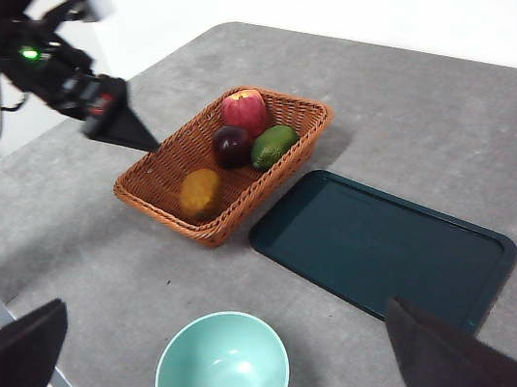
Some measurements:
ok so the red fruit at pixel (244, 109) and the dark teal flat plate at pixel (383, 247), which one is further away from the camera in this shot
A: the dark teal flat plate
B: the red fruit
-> B
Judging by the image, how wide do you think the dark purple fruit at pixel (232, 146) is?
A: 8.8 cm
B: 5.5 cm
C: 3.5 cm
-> B
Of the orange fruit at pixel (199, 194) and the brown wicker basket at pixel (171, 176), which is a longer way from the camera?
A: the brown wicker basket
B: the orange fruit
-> A
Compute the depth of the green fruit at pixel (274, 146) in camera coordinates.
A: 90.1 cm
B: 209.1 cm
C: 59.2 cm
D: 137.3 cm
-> C
